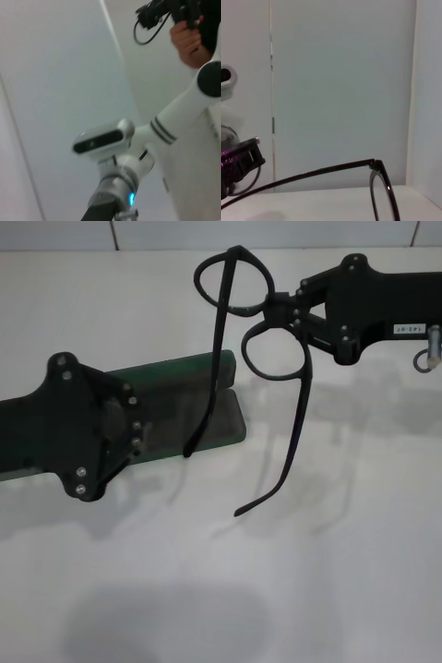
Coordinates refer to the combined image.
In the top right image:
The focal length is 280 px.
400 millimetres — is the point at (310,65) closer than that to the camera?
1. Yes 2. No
2. No
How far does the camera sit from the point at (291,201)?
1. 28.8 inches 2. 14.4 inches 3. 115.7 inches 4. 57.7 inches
1. 28.8 inches
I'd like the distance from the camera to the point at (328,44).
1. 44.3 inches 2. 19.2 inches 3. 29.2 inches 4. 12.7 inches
3. 29.2 inches
